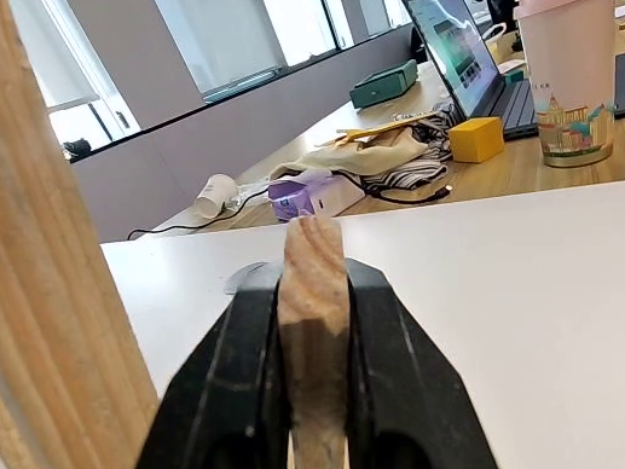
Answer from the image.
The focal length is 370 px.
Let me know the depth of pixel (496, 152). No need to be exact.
About 52 cm.
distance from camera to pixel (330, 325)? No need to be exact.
Maybe 7 cm.
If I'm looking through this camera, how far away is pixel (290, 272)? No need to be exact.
Roughly 8 cm.
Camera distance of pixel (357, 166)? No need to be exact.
I'd estimate 54 cm.
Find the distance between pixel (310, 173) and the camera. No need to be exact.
I'd estimate 56 cm.
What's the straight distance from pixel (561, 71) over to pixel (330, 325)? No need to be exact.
That's roughly 42 cm.
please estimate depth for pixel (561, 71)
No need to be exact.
The camera is 37 cm from pixel (561, 71).
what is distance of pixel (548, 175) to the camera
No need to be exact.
It's roughly 42 cm from the lens.
